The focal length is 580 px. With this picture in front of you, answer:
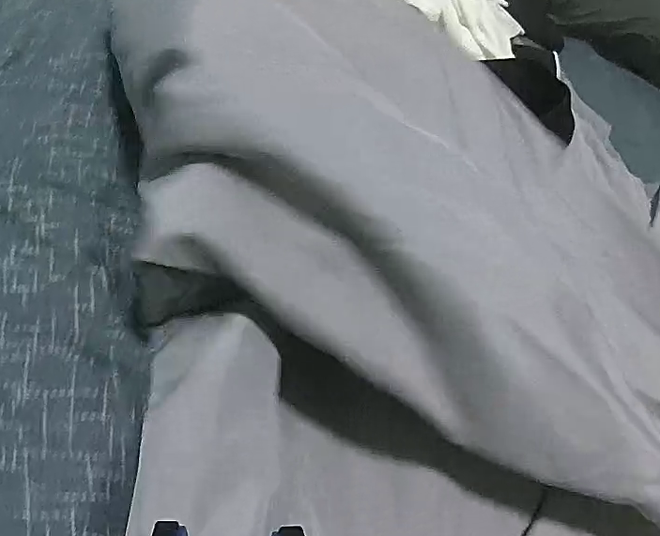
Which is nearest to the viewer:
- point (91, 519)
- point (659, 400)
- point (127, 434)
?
point (91, 519)

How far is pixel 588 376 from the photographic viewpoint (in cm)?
19.7

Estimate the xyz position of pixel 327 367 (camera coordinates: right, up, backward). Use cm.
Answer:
(-0.1, -3.4, -19.4)

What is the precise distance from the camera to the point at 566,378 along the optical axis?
0.623 feet

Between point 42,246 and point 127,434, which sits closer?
point 127,434

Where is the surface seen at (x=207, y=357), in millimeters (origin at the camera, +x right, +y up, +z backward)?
(-35, -25, -160)

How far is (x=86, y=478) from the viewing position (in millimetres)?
141

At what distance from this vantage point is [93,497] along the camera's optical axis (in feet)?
0.454

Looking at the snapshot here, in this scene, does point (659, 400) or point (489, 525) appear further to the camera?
point (659, 400)

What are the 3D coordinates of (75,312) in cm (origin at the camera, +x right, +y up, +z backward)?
(-8.2, -1.2, -17.4)

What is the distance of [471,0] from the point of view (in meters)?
0.497

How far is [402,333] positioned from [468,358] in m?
0.023

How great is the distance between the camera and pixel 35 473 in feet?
0.443

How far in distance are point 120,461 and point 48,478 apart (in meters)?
0.022

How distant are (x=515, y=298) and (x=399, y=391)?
53 mm

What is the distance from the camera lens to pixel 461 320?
178 mm

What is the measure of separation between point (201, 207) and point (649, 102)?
0.960 meters

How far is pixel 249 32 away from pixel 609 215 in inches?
10.85

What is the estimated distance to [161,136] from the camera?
17.9 cm

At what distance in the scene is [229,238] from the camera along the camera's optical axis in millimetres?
167

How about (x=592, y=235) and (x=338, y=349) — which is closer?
(x=338, y=349)

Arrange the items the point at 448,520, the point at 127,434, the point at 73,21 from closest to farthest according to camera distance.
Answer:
1. the point at 127,434
2. the point at 448,520
3. the point at 73,21

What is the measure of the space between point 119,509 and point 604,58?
3.501ft
